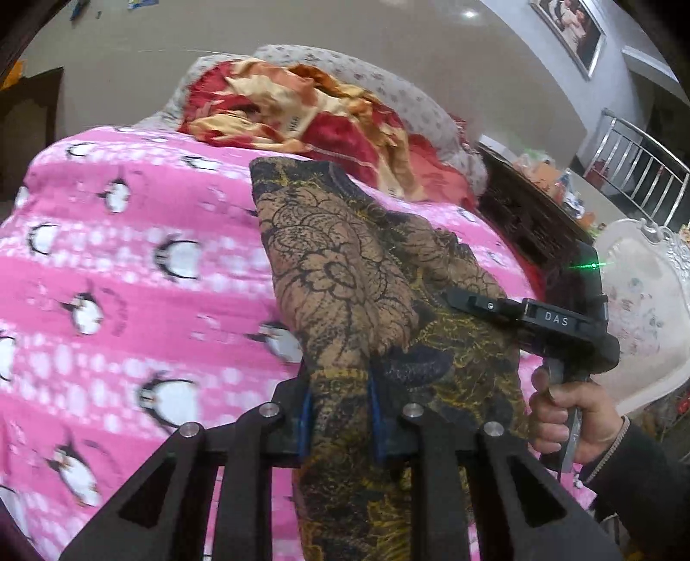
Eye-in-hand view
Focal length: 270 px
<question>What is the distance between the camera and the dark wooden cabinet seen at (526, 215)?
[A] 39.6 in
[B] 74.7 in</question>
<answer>[A]</answer>
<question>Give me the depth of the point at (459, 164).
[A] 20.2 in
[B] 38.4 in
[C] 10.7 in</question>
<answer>[B]</answer>
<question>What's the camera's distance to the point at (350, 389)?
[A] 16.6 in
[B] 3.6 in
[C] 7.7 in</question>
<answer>[B]</answer>
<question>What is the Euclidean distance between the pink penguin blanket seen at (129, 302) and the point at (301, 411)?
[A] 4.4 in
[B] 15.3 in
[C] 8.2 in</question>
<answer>[C]</answer>
